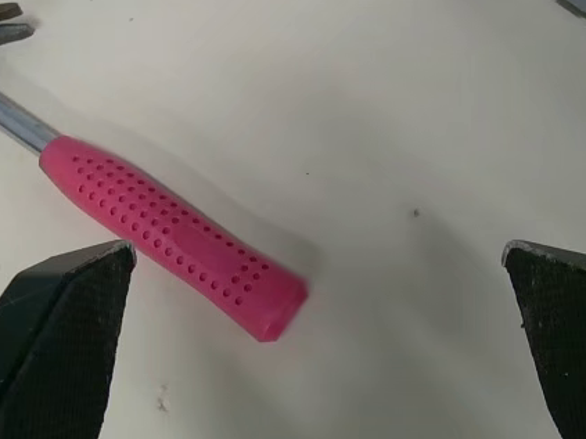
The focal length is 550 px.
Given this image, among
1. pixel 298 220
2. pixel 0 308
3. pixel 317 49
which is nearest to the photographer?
pixel 0 308

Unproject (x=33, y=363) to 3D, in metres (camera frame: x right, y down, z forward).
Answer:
(-0.029, 0.016, 0.061)

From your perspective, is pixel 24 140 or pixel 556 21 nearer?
pixel 24 140

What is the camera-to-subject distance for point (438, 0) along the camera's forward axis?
0.217m

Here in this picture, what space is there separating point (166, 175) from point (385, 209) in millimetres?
75

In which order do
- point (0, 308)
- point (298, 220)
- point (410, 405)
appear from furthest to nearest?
point (298, 220)
point (410, 405)
point (0, 308)

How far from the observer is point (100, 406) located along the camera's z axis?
8.2 centimetres

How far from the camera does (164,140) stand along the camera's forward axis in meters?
0.189

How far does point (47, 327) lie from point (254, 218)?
0.386 feet

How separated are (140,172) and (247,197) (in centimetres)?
3.8

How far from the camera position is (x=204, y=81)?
0.657 feet

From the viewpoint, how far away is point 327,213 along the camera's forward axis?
18.2 cm

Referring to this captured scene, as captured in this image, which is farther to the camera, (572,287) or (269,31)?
(269,31)

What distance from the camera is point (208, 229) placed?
6.81 inches

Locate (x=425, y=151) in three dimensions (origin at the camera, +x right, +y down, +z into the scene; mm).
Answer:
(47, -24, 194)

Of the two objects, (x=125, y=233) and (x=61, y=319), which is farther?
(x=125, y=233)

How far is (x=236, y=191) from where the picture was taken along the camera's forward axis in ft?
0.600

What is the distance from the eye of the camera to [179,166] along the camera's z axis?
185 millimetres

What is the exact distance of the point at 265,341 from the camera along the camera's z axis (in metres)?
0.161

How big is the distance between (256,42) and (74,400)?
0.546 ft

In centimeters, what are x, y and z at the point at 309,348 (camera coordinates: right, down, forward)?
(0.5, 3.8, 16.4)

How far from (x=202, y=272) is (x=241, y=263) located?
0.47 inches
